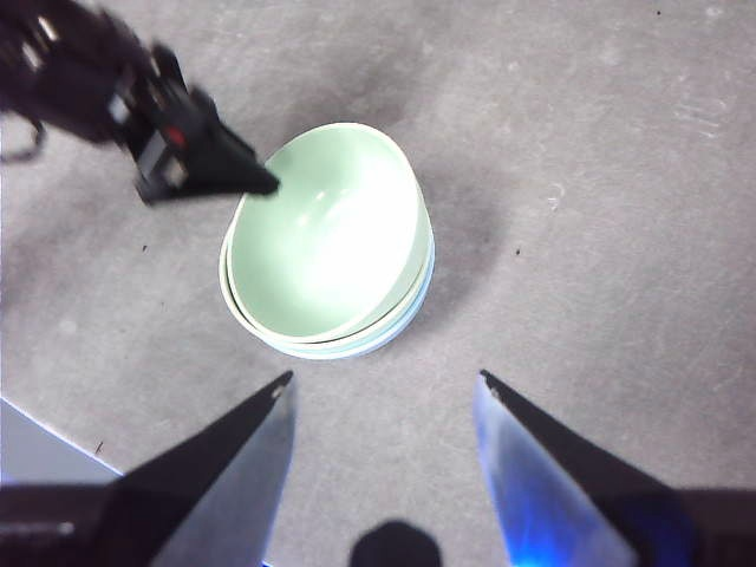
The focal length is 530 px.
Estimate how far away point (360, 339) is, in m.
0.314
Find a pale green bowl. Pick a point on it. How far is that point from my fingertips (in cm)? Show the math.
Where the fingertips would meet: at (386, 384), depth: about 13.4 cm
Pale green bowl: at (328, 253), depth: about 38.4 cm
Forward = object depth - fingertip depth = 38.4 - 13.4 = 25.0 cm
Right of the fingertips: about -4.2 cm
Down from the fingertips: about -4.6 cm
Straight-line distance = sqrt(forward^2 + right^2 + down^2) = sqrt(25.0^2 + (-4.2)^2 + (-4.6)^2) = 25.8 cm
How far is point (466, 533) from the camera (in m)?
0.318
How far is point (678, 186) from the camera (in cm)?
36.9
